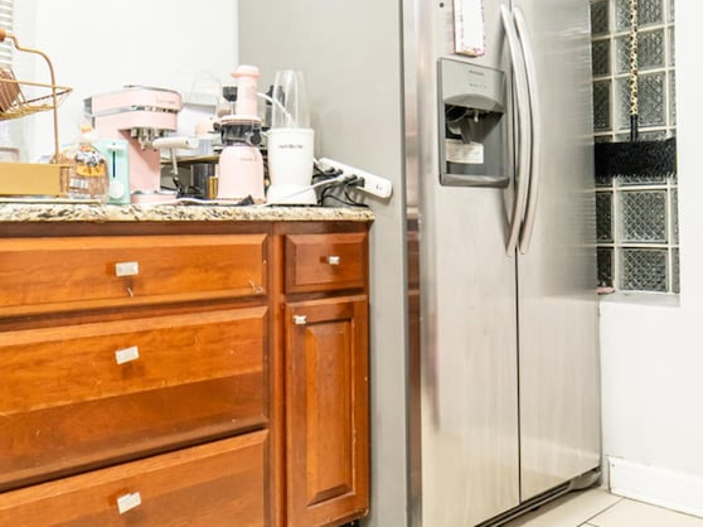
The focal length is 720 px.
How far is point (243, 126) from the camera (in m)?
1.765
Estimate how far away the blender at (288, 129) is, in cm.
178.0
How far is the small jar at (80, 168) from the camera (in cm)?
149.5
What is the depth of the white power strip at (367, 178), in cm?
180.5
